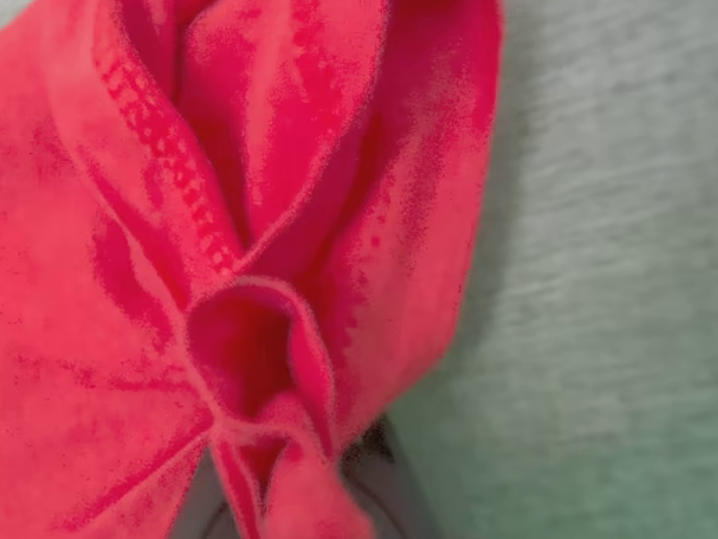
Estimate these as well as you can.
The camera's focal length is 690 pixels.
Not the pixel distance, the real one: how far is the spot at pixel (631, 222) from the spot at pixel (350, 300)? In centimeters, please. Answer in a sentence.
distance from the spot at pixel (631, 222) to the spot at pixel (350, 300) is roughly 3.6 centimeters
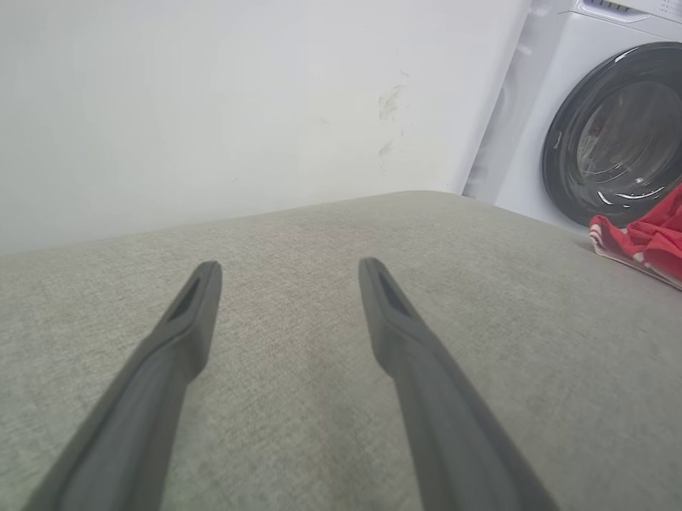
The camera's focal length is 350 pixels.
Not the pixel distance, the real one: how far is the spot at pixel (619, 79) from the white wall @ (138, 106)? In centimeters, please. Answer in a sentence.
distance from the spot at pixel (619, 79) to the white wall @ (138, 106) is roughly 109.8 centimeters
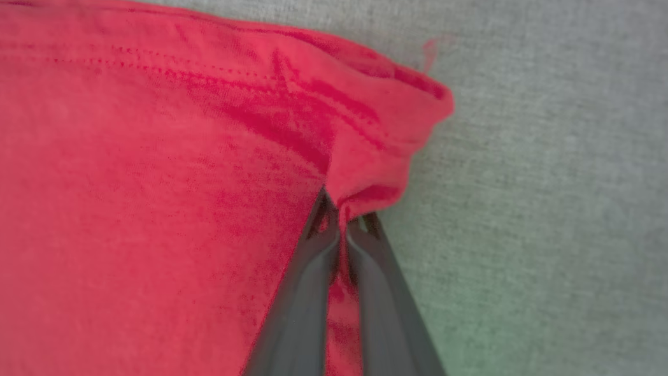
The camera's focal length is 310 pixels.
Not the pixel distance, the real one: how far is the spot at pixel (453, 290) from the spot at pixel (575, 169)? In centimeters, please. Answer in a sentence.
distance from the spot at pixel (453, 290) to the spot at pixel (575, 169) is roughly 5.9 centimeters
